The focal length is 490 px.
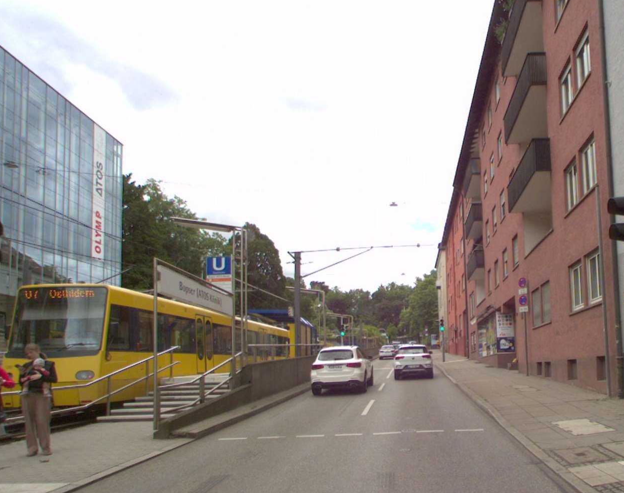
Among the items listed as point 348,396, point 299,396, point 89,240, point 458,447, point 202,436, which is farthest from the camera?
point 89,240

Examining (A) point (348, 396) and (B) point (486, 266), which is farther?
(B) point (486, 266)

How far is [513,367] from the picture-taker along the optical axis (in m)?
20.9

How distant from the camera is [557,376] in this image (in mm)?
13235

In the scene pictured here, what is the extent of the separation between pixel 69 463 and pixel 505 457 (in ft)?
20.2

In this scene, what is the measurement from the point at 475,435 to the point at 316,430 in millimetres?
3127

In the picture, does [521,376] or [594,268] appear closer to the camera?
[594,268]

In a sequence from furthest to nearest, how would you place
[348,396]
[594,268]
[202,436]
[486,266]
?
[486,266], [348,396], [594,268], [202,436]

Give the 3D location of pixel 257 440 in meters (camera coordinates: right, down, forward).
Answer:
(-0.95, 3.35, 8.50)

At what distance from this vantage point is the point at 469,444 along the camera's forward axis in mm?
6809

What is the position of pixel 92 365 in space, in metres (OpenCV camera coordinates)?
(-5.20, 2.95, 12.90)

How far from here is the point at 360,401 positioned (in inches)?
546

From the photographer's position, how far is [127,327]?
1421 centimetres

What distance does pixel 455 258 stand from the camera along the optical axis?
4336cm

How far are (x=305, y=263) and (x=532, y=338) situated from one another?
1036 centimetres

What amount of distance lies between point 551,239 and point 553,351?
3.45 meters

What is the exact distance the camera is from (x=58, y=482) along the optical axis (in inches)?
244

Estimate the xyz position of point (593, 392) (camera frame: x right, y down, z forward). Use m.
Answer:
(6.76, 3.36, 10.26)

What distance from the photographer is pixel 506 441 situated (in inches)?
266

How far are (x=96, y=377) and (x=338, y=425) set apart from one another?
651 cm

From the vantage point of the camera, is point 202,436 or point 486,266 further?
point 486,266

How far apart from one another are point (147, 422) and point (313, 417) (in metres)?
3.59

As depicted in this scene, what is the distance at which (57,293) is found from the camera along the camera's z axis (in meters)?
14.0
